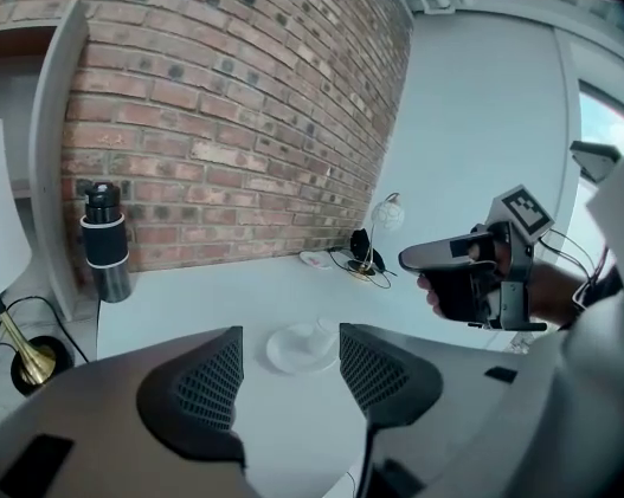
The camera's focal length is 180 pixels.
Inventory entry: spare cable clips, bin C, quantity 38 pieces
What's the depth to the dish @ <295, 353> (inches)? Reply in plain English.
13.8 inches or so.
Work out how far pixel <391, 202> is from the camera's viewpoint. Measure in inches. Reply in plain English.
Roughly 27.0 inches from the viewpoint.
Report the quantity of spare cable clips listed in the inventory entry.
The entry lists 38 pieces of spare cable clips.
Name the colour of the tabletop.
White
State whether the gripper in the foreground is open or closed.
The gripper is open.
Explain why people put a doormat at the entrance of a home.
A doormat lets people wipe dirt and moisture off their shoes before going inside.
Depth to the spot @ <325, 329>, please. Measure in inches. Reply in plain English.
Roughly 13.1 inches.
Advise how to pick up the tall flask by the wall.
Grip it firmly around the body and keep it upright.
